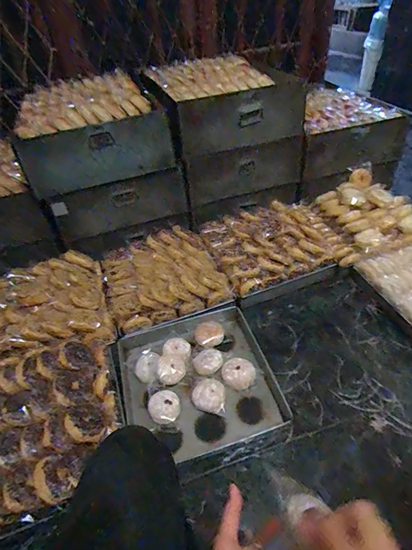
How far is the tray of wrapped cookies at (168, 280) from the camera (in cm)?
119.8
